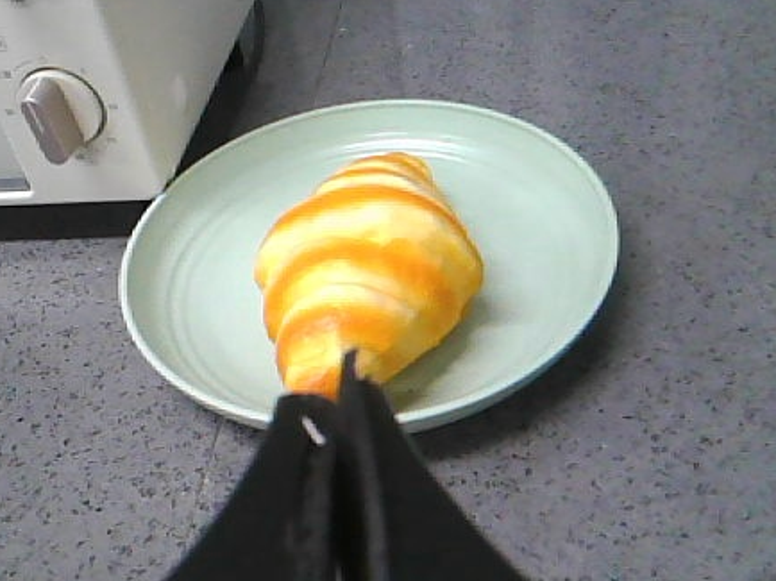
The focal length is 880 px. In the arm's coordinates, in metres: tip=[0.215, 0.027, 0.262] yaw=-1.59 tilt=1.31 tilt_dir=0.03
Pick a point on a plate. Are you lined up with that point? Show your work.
Plate: at (533, 206)
Going straight down, the gripper lands: below the image
Offset right in the image: about 0.064 m
Offset up in the image: about 0.229 m
Image right, in the arm's axes = (cos(yaw), sin(yaw)) = (cos(-1.59), sin(-1.59)) = (-0.019, -1.000)
Image up, in the arm's axes = (-sin(yaw), cos(yaw)) = (1.000, -0.019)
Move = offset right * image right + offset up * image up = 0.064 * (-0.019, -1.000) + 0.229 * (1.000, -0.019) = (0.228, -0.068) m
New position = tip + move = (0.215, 0.027) + (0.228, -0.068) = (0.443, -0.041) m
Length of the move = sqrt(0.228^2 + (-0.068)^2) = 0.238 m
Lined up (within 0.02 m)? 0.238 >= 0.02, so no
